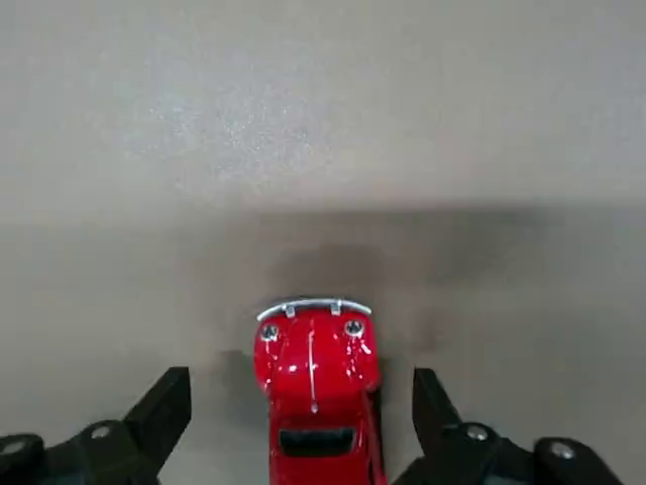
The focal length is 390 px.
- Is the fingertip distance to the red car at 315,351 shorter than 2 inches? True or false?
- True
